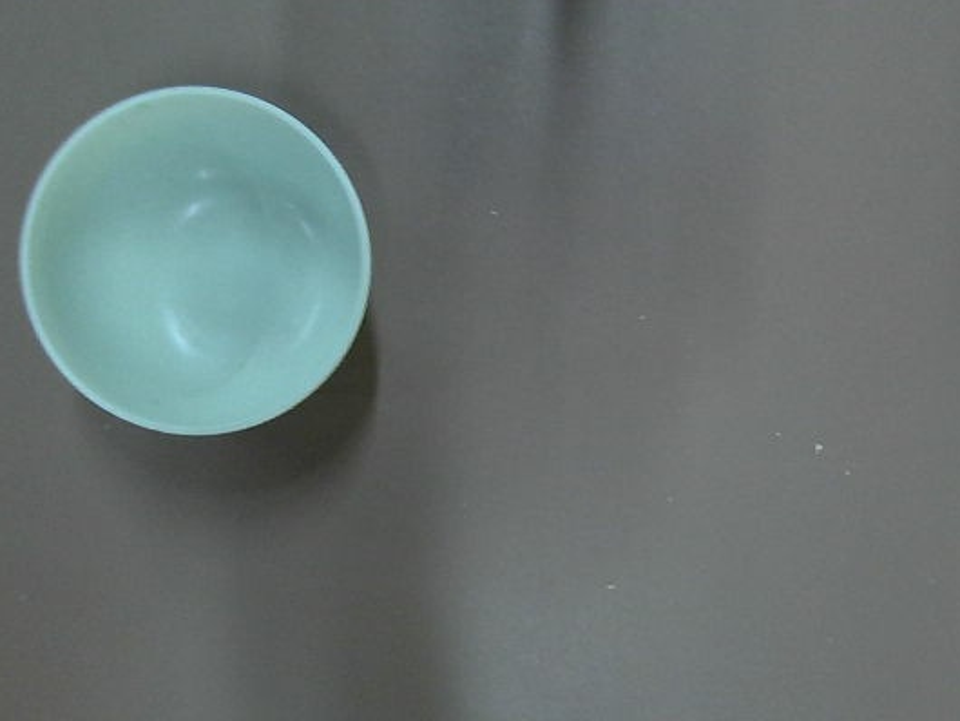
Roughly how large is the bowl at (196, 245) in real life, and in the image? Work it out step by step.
Actual size ≈ 13.4 cm
Opposite edges: (20, 260), (368, 260)
Size in the image = 368 − 20 = 348 px
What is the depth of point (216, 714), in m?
0.383
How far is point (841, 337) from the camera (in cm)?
38.7
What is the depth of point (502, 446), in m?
0.385
